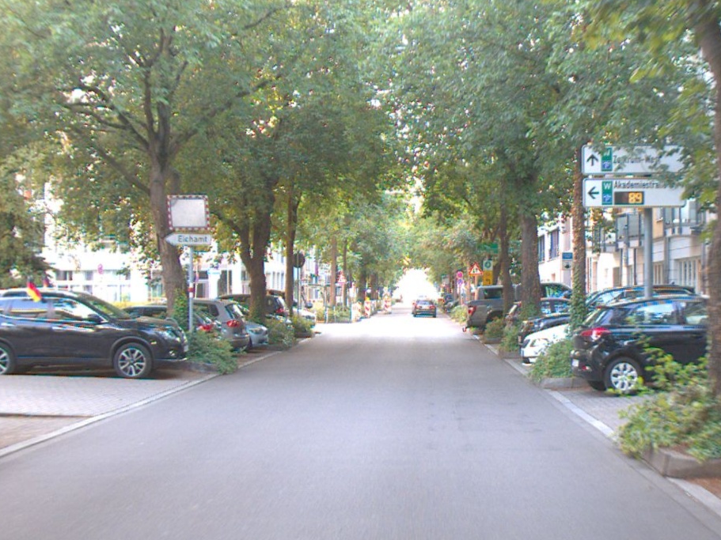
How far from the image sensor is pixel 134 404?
20.0 metres

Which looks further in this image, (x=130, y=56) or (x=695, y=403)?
(x=130, y=56)

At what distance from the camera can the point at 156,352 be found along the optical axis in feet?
85.0

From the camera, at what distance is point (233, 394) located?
21.6m

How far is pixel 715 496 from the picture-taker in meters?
9.79

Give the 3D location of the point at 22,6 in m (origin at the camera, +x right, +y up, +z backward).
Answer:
(-5.84, 4.35, -22.73)

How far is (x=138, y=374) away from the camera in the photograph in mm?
25898

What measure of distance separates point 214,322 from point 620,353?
44.9 ft

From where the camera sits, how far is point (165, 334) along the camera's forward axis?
85.2 ft

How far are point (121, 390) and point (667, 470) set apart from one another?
13297mm

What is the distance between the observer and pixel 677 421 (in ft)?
39.5

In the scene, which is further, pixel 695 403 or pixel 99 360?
pixel 99 360

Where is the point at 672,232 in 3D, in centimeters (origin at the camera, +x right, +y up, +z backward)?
(995, 116, -4030)

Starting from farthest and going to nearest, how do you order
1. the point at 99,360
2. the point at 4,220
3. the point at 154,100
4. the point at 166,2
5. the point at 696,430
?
the point at 4,220
the point at 154,100
the point at 99,360
the point at 166,2
the point at 696,430

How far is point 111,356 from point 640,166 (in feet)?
36.3

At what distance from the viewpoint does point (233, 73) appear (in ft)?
90.1

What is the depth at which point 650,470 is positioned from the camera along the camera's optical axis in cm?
1131

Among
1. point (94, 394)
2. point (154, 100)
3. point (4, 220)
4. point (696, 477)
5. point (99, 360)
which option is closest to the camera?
point (696, 477)

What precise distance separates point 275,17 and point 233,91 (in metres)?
1.89

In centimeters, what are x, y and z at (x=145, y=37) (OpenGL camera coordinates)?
(-410, 425, -2490)

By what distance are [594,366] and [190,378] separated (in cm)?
915

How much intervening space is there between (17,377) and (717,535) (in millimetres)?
19151

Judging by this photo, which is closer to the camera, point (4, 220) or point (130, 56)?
point (130, 56)
